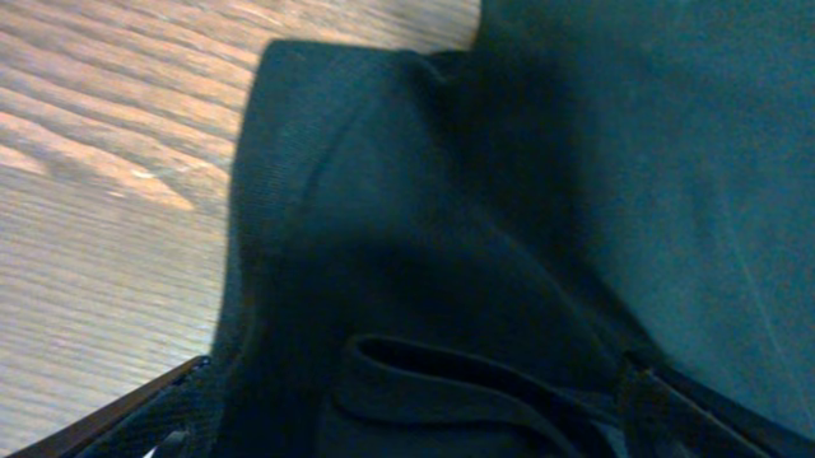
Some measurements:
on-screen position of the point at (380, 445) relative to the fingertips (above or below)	below
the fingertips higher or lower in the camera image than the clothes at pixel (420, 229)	lower
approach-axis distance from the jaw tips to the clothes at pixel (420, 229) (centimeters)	8.2
